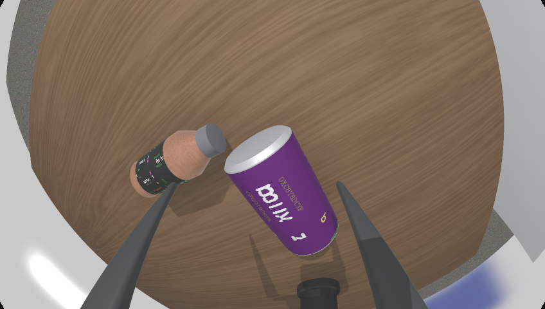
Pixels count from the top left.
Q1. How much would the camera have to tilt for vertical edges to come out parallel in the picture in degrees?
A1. 63

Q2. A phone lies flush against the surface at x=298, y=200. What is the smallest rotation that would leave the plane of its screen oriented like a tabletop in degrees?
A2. 30

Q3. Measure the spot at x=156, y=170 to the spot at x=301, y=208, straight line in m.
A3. 0.141

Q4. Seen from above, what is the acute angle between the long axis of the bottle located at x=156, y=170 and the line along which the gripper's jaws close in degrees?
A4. 27

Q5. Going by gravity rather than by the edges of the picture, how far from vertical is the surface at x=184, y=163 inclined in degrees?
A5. 63

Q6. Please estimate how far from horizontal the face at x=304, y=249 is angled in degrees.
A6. 5

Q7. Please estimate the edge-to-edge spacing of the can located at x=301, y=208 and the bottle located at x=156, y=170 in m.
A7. 0.006

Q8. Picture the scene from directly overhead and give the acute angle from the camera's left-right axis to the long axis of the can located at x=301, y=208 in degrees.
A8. 60

